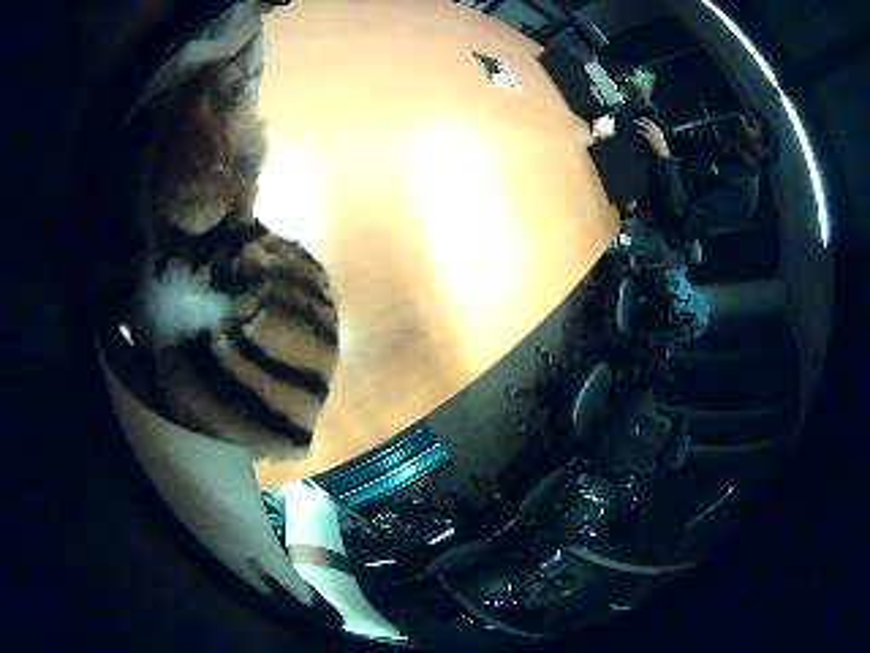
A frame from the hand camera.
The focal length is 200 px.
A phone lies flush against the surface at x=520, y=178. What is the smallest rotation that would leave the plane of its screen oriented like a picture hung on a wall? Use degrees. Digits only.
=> 90
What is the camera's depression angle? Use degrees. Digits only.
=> 65
